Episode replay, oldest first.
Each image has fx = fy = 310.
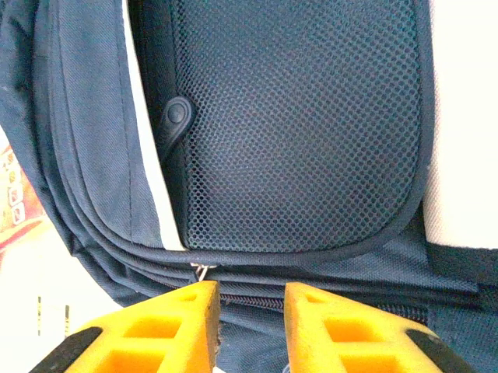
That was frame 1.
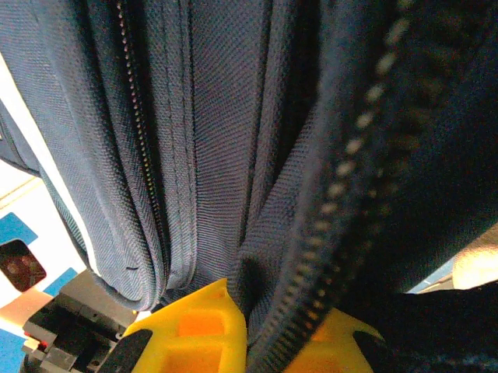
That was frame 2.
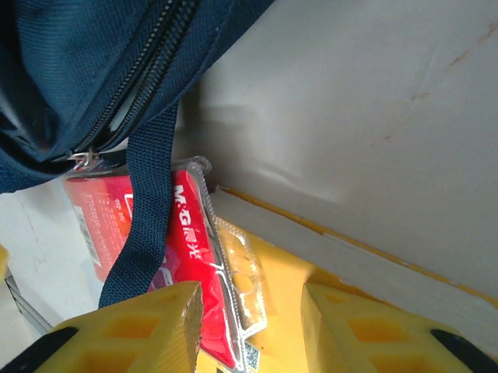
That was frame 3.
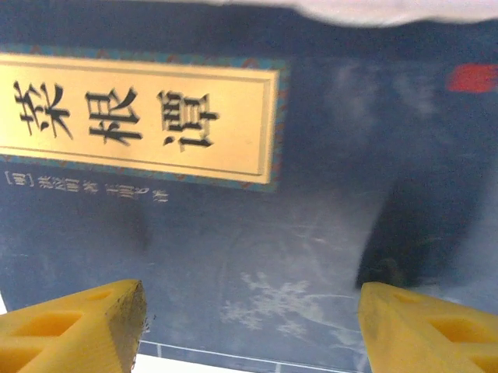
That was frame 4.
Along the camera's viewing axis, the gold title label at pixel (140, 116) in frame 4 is 8.0cm out.
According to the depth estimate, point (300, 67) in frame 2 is 6.0cm from the camera.
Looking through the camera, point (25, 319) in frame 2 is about 23.2cm away.
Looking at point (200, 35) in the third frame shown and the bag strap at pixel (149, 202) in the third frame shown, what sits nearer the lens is point (200, 35) in the third frame shown.
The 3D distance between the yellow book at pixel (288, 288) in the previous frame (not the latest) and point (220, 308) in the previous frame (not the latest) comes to 3.1cm.
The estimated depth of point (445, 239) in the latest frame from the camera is 8.4cm.
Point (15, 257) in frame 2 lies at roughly 24.7cm from the camera.
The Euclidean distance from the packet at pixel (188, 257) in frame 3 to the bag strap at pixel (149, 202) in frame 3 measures 2.5cm.
